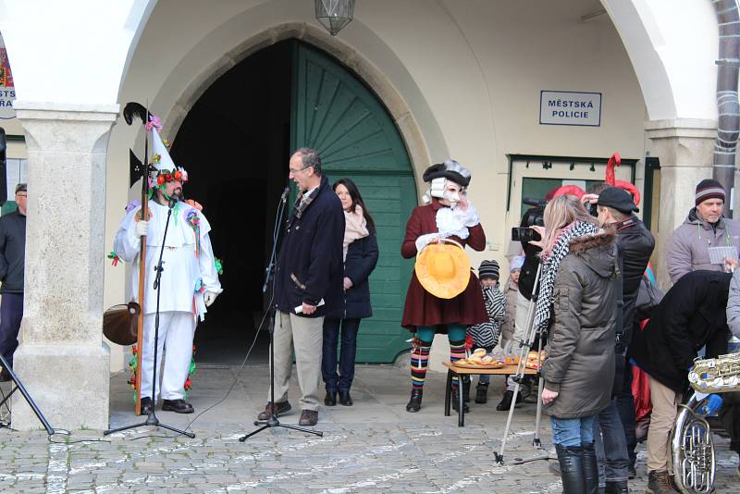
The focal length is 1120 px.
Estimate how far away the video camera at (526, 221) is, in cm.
741.8
